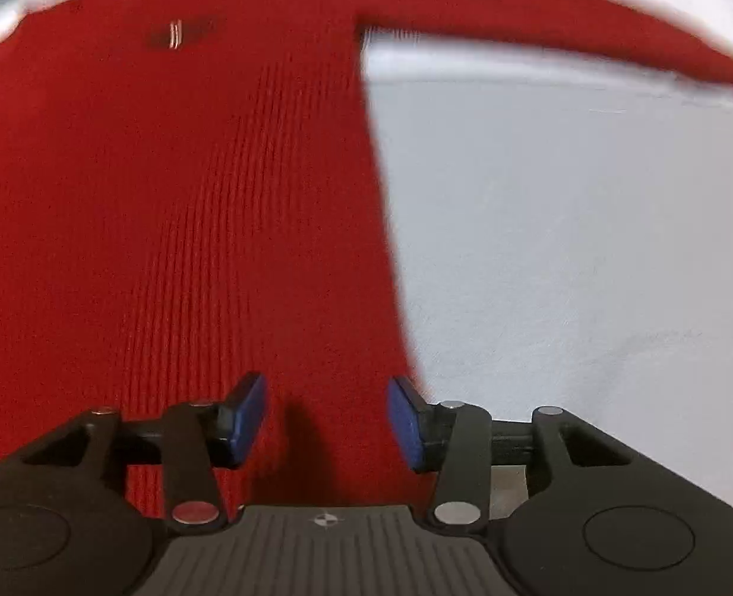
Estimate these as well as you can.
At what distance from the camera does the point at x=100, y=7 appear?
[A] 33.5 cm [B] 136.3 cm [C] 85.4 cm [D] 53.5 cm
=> [A]
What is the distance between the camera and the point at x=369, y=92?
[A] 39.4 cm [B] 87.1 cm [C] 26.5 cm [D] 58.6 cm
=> [C]
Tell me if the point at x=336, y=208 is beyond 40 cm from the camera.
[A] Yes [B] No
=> [B]
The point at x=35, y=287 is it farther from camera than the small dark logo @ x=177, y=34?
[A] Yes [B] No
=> [B]
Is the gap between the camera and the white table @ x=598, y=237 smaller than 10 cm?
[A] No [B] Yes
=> [A]
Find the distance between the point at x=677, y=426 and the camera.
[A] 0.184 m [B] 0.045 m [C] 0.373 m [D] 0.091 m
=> [A]
